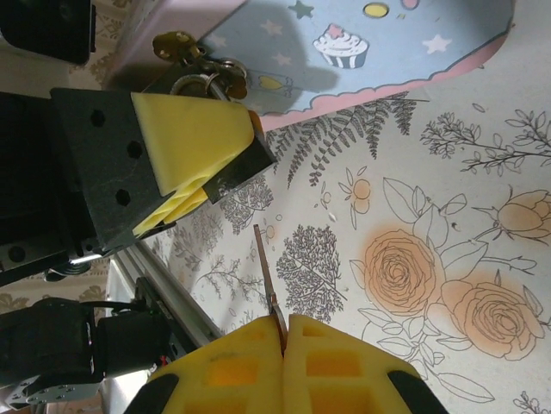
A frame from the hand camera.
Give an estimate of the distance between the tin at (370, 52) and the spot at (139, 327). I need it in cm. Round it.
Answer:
35
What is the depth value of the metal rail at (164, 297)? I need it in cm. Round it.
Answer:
40
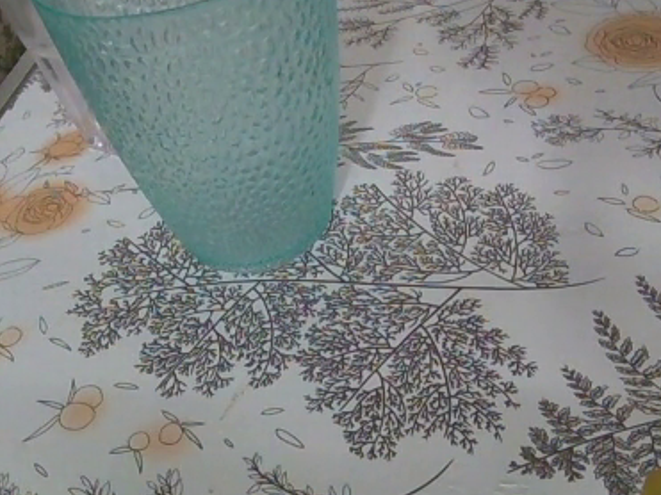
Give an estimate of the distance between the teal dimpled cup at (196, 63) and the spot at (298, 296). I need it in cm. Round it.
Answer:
8
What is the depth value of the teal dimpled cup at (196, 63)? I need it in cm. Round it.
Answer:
16
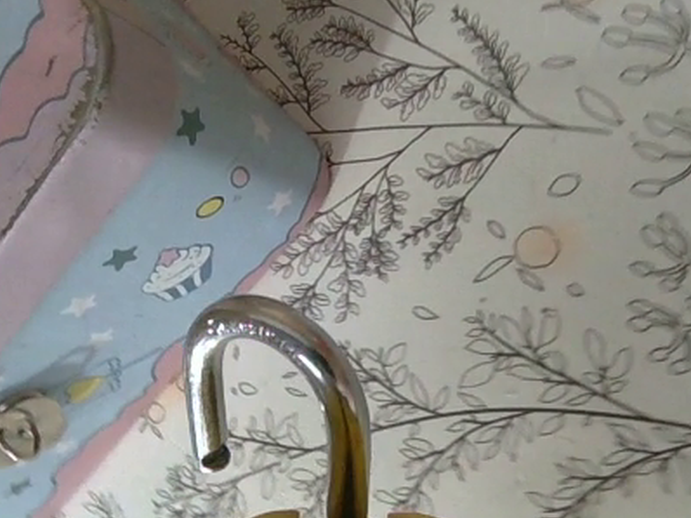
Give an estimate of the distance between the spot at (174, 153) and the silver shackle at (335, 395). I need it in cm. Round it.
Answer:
6
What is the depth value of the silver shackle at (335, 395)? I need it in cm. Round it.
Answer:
8
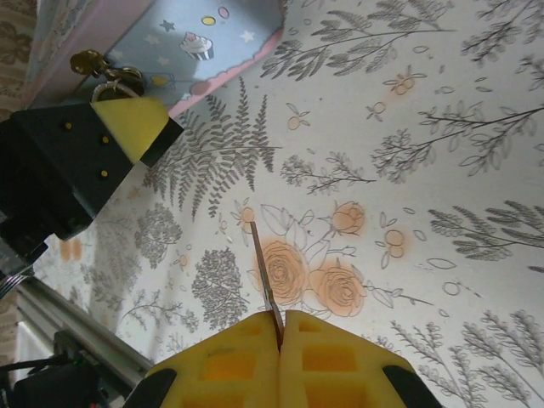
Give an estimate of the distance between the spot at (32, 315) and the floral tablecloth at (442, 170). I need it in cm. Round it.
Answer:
63
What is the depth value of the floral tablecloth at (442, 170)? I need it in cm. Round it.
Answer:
15
